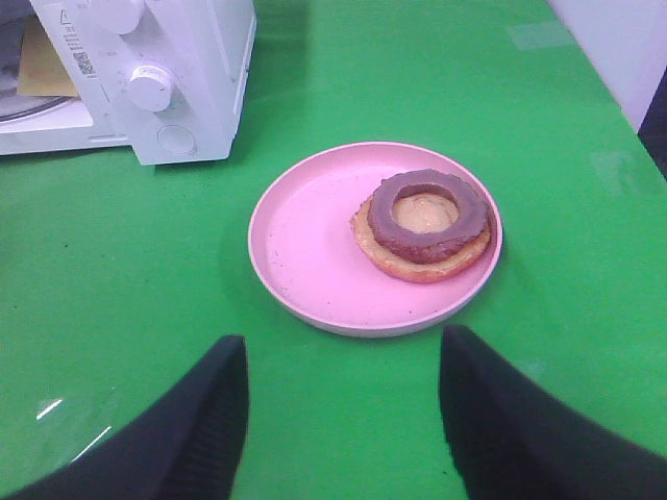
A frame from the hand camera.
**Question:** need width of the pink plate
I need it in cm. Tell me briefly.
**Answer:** About 21.2 centimeters across.

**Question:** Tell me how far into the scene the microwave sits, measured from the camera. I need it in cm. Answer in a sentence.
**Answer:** The depth is 44.0 centimeters.

